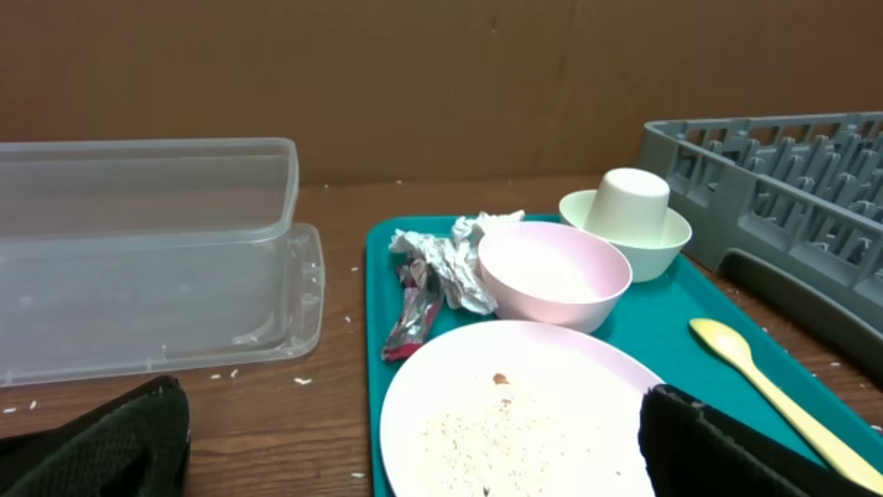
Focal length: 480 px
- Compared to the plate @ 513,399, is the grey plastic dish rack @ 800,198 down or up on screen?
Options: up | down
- up
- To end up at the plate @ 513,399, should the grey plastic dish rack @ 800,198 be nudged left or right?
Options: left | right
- left
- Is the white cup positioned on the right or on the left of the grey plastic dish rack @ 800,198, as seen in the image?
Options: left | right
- left
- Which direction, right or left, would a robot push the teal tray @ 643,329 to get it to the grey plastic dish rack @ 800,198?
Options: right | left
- right
